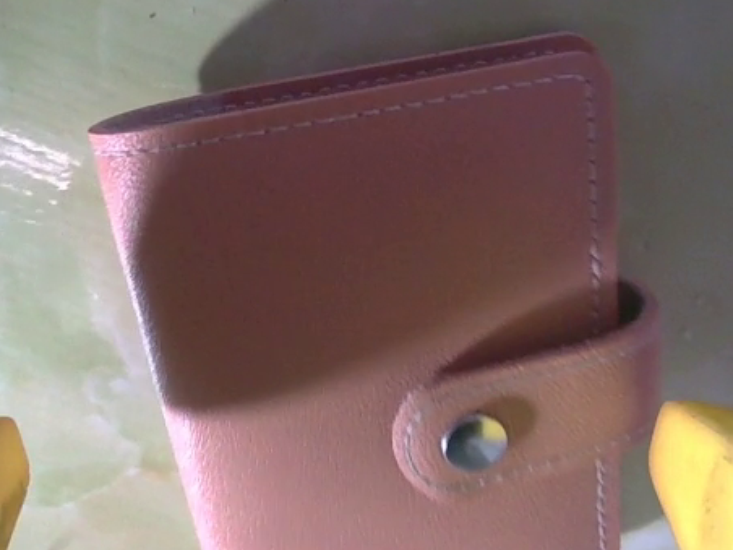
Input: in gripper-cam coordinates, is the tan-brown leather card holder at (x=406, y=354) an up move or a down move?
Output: In the wrist camera frame, the gripper points at the tan-brown leather card holder by going up.
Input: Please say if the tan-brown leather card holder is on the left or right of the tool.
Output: The tan-brown leather card holder lies to the gripper's right.
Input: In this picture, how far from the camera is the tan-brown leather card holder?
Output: The depth of the tan-brown leather card holder is 3.7 inches.
